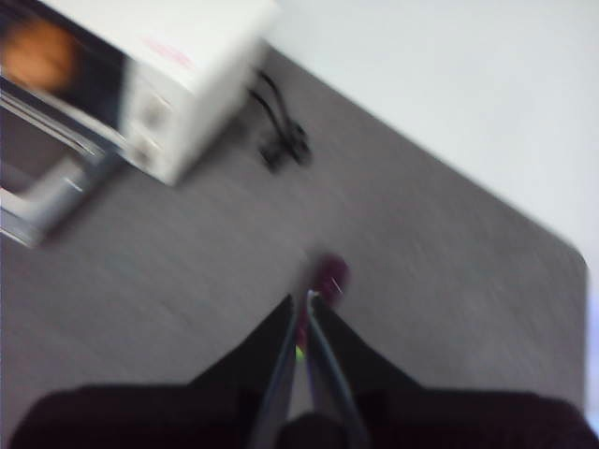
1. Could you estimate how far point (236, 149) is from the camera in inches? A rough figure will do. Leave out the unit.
25
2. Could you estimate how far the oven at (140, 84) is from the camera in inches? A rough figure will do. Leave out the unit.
16
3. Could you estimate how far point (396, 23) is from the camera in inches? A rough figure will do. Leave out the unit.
26
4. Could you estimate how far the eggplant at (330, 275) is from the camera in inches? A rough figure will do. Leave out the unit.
22
